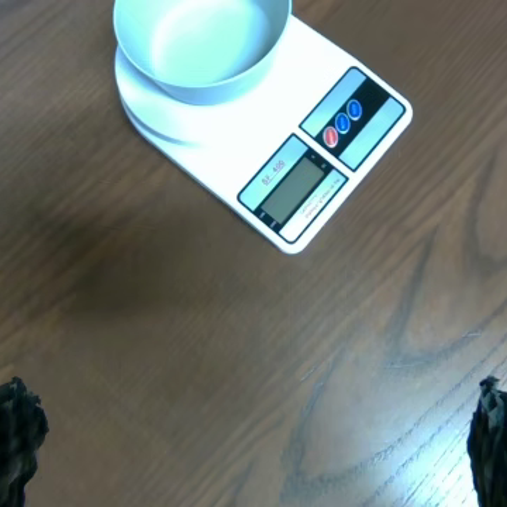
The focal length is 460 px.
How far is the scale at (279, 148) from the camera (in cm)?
36.8
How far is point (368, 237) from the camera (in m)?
0.347
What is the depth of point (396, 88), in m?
0.371
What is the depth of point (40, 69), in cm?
39.6
